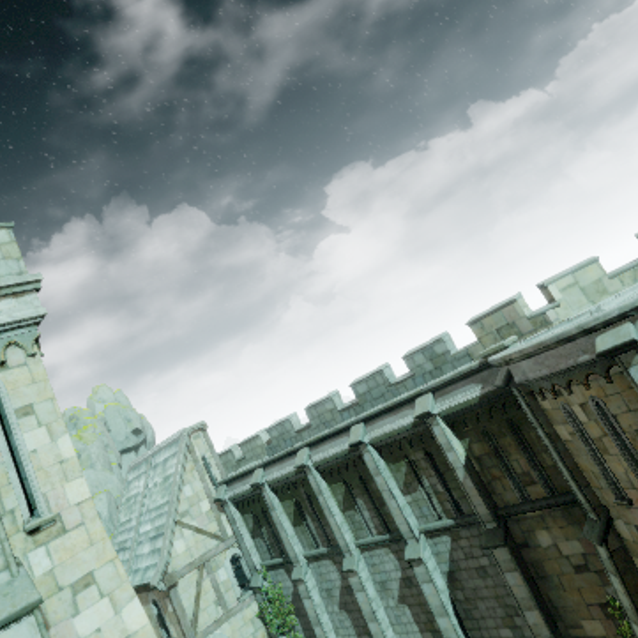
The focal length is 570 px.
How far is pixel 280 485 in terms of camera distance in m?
27.8

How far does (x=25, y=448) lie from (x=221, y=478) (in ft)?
76.8

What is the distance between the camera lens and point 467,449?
20665 millimetres

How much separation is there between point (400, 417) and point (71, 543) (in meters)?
14.6

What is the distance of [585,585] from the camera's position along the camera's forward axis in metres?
18.9

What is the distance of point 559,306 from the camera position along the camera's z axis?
848 inches

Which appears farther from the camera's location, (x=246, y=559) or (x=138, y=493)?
(x=138, y=493)

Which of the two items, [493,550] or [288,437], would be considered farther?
[288,437]

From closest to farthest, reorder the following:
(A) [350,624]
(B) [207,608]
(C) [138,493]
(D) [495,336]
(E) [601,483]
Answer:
1. (E) [601,483]
2. (D) [495,336]
3. (A) [350,624]
4. (B) [207,608]
5. (C) [138,493]

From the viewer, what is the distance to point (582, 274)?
71.5ft

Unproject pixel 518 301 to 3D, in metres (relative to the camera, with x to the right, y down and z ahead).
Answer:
(7.19, -0.78, 21.98)

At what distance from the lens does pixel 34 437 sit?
9413 mm

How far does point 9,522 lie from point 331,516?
1819cm

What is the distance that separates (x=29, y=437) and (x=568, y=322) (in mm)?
15723

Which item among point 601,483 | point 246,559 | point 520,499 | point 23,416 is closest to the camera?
point 23,416

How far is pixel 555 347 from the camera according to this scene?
47.8 ft

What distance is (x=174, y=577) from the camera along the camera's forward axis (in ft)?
90.7

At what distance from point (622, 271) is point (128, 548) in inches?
1111

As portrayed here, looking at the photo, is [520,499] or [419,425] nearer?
[520,499]

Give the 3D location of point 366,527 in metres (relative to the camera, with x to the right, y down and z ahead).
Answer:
(1.74, 8.44, 24.76)

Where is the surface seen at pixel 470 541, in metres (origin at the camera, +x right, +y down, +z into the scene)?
(5.06, 7.57, 21.36)

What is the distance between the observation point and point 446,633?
72.5ft

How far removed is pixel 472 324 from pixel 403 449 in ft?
18.3
